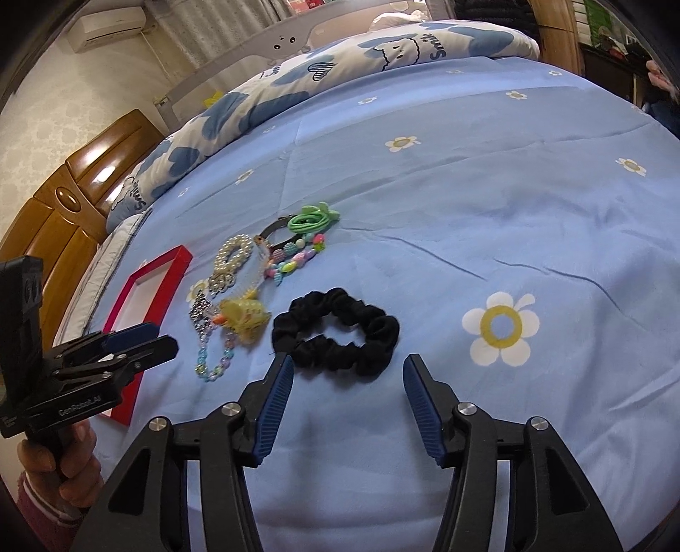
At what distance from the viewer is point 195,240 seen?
0.404 meters

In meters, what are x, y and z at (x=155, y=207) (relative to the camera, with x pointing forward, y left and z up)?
(0.760, 0.715, 0.316)

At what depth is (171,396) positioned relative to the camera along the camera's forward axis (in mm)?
205

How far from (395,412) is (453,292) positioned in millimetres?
85

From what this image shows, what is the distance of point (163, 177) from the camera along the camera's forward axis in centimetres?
76.5

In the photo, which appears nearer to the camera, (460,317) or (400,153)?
(460,317)

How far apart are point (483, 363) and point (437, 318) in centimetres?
4.2

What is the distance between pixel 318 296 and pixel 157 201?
3.303 ft

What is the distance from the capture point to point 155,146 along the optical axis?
120.2cm

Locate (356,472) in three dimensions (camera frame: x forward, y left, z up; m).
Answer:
(0.117, -0.006, -0.098)

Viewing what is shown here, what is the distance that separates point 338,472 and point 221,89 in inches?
74.96

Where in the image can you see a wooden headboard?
(64,204)

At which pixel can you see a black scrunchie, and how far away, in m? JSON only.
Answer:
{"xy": [336, 329], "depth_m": 0.183}

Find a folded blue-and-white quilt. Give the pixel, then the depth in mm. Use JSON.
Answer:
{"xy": [323, 70], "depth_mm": 628}

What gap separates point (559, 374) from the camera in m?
0.101

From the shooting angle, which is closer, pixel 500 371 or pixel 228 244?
pixel 500 371

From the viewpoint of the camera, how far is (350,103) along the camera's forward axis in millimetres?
537

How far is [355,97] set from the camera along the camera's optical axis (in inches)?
22.15

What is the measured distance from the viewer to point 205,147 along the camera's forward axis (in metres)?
0.759

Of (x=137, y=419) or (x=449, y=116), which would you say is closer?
(x=137, y=419)
